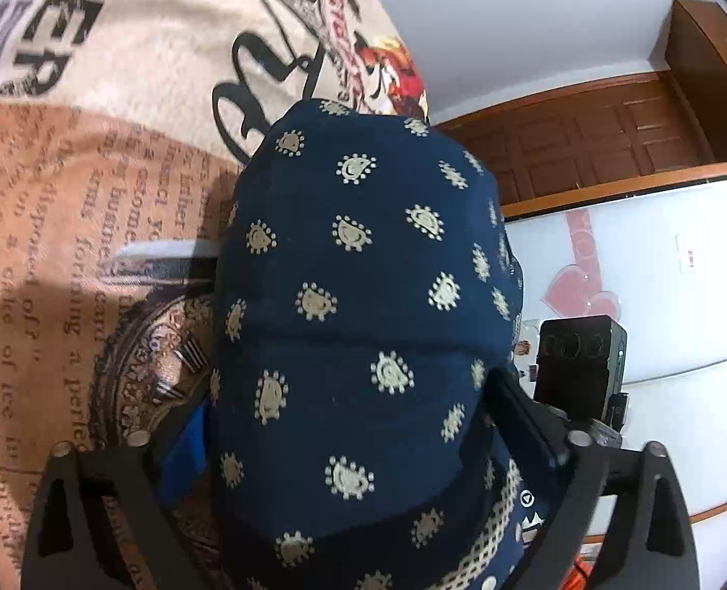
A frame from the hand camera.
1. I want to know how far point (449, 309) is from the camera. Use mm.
85 mm
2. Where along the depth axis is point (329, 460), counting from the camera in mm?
72 mm
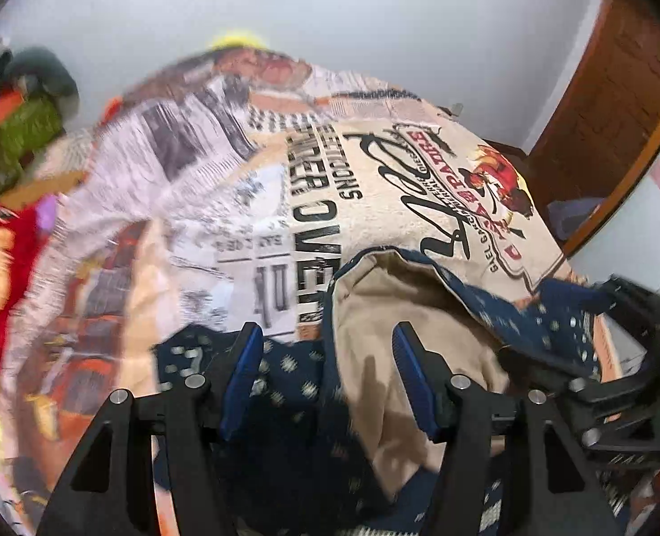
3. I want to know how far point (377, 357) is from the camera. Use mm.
159 mm
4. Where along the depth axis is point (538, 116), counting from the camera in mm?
1423 mm
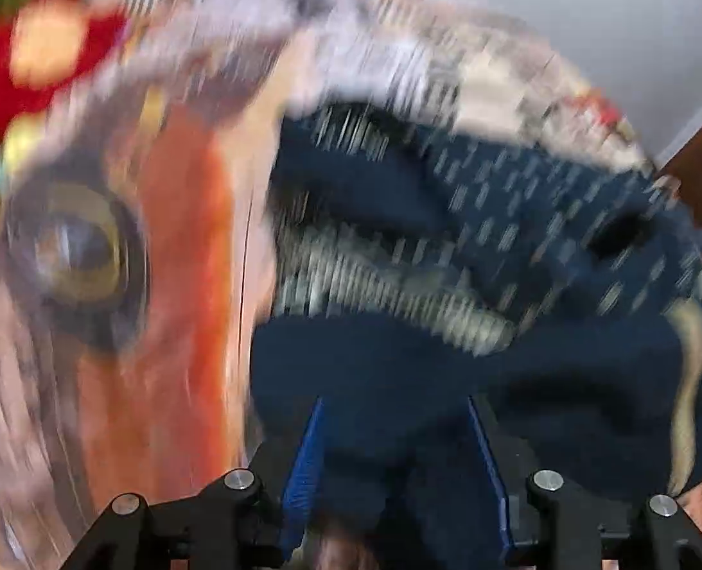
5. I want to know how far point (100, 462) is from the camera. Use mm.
181 mm
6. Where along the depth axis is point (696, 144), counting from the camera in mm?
1501 mm
